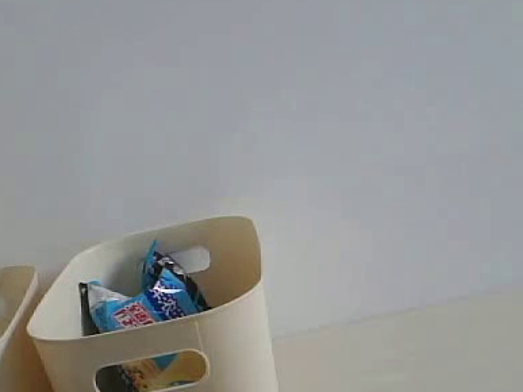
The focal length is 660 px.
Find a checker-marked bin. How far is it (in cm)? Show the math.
Pixel: (229, 335)
Edges: (47, 370), (270, 340)
Size in the image = sqrt((270 - 47)^2 + (370 - 340)^2) = 225 px
Actual size ≈ 15.8 cm
Depth = focal length * actual size / size in the image = 660 * 15.8 / 225 = 46.3 cm
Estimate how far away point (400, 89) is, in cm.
60.2
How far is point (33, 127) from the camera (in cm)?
62.1
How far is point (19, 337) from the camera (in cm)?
51.5
